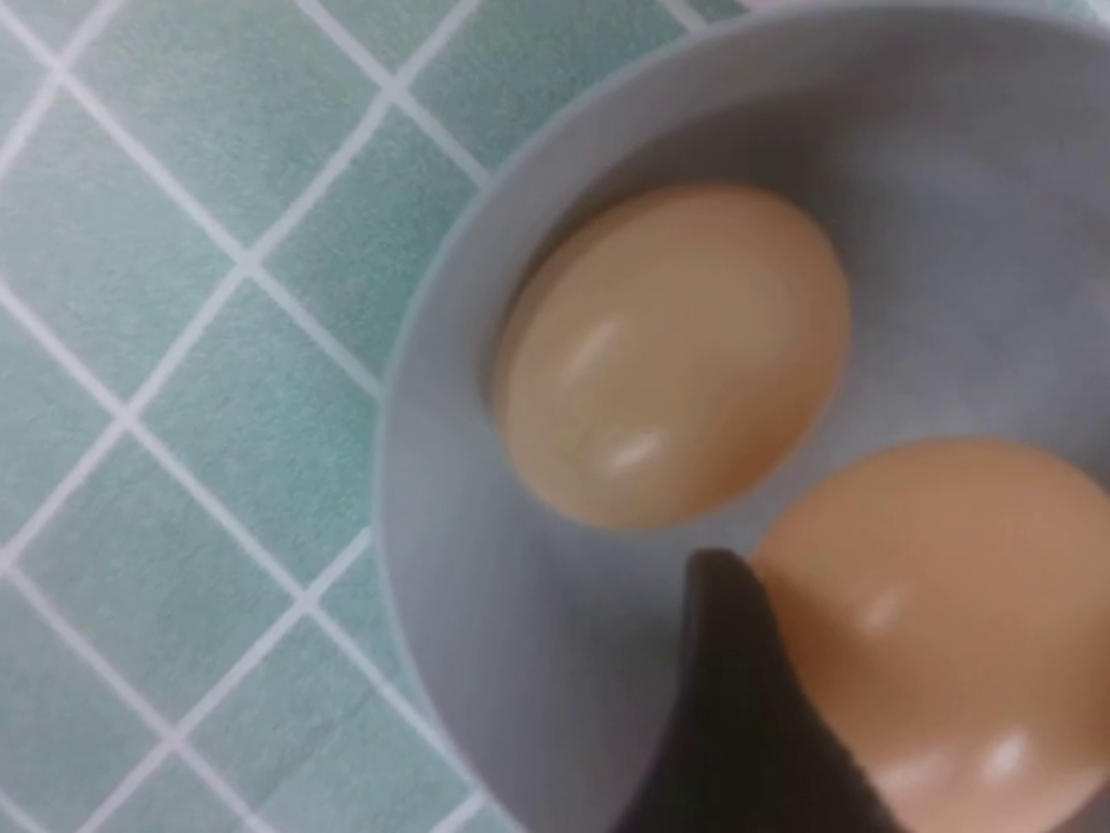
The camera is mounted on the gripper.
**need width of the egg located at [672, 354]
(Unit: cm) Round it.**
6 centimeters

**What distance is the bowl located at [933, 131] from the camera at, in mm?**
159 millimeters

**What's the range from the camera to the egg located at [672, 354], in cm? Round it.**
15 centimeters

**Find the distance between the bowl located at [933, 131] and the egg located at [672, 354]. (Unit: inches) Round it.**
2 inches

